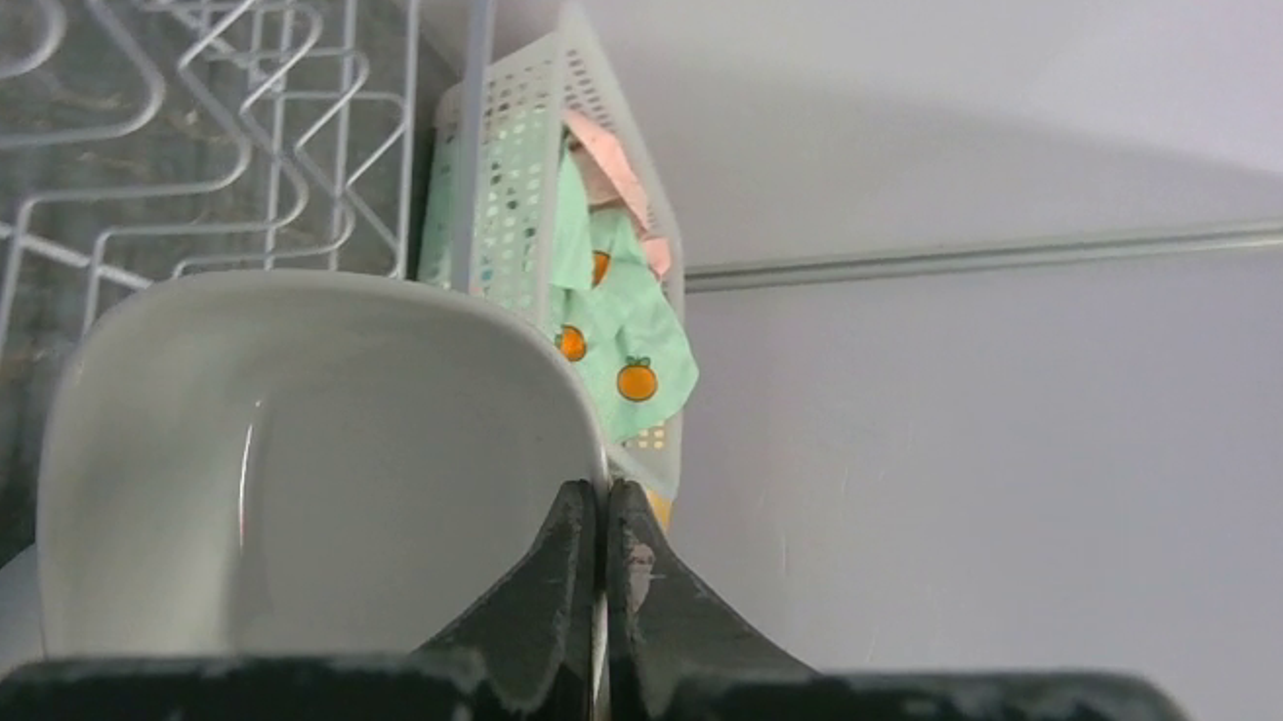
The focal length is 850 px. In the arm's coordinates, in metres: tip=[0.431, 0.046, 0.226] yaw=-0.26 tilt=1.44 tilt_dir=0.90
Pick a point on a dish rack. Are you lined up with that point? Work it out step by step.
Dish rack: pixel (96, 92)
Spot straight below the gripper: (212, 509)
Gap right in the image: about 0.055 m, after correcting for the viewing angle (in raw pixels, the point is left of the landing spot)
Gap up in the image: about 0.163 m
Image right, in the arm's axes = (cos(yaw), sin(yaw)) = (cos(-0.26), sin(-0.26)) = (0.966, -0.257)
Image up, in the arm's axes = (-sin(yaw), cos(yaw)) = (0.257, 0.966)
Move = gap right * image right + gap up * image up = 0.055 * (0.966, -0.257) + 0.163 * (0.257, 0.966) = (0.095, 0.143) m
Goal = tip + move = (0.431, 0.046) + (0.095, 0.143) = (0.526, 0.189) m
Length of the move = sqrt(0.095^2 + 0.143^2) = 0.172 m
Lined up (within 0.02 m)? 0.172 >= 0.02, so no
